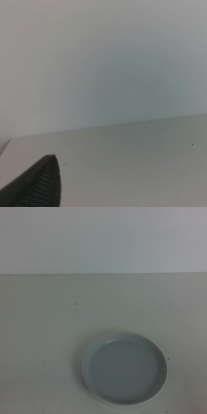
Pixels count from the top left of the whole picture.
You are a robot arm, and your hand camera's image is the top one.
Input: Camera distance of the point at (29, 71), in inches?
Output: 24.7 inches
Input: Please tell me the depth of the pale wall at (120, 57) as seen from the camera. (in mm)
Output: 614 millimetres
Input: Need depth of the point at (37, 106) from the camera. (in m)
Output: 0.654 metres
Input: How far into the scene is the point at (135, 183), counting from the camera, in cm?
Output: 45.3 centimetres
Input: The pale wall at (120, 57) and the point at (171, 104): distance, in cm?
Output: 17.6 centimetres
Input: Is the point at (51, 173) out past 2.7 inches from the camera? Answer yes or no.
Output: yes
